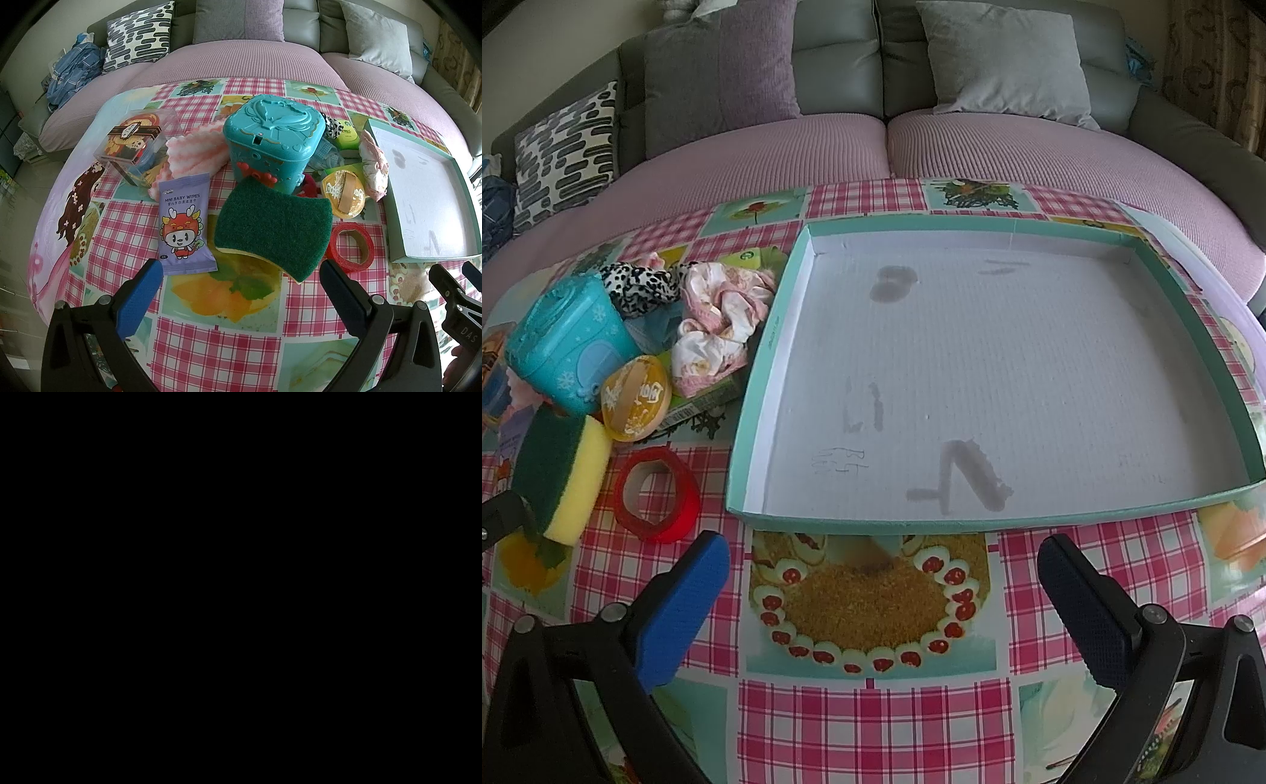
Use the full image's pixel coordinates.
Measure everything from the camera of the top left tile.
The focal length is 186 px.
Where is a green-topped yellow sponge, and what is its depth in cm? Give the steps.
Position in the image: (272, 232)
Edges: (223, 204), (327, 246)
Apparent size = √((327 - 223)² + (246 - 204)²) = 112 px
Physical size ≈ 9.7 cm
Distance from the camera = focal length · physical size / apparent size = 186 · 9.7 / 112 = 16.1 cm
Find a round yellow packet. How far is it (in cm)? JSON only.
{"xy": [345, 193], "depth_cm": 15.9}
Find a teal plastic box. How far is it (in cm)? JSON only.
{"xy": [272, 135], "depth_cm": 13.3}
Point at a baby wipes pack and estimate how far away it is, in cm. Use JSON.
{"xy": [185, 223], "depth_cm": 17.6}
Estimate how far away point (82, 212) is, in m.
0.212
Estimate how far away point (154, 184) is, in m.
0.212
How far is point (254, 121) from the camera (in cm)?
14.3
